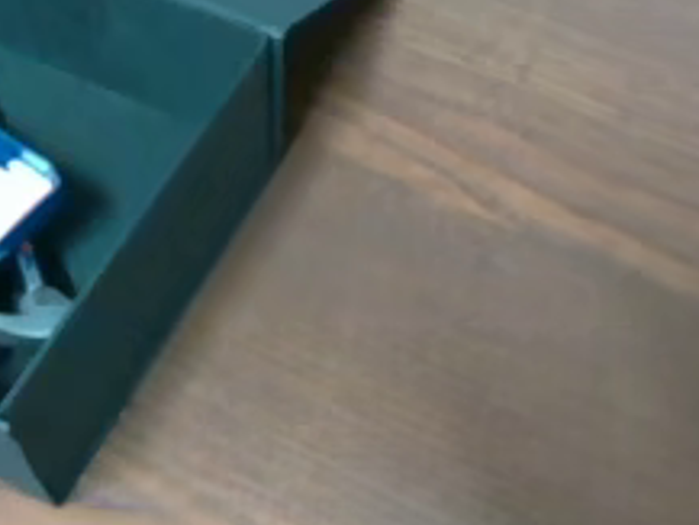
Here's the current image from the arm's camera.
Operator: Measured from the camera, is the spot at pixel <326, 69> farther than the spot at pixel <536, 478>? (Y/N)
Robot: Y.
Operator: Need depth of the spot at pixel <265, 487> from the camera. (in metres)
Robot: Roughly 0.390 m.
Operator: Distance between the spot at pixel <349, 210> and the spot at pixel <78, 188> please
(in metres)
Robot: Looks like 0.118 m.
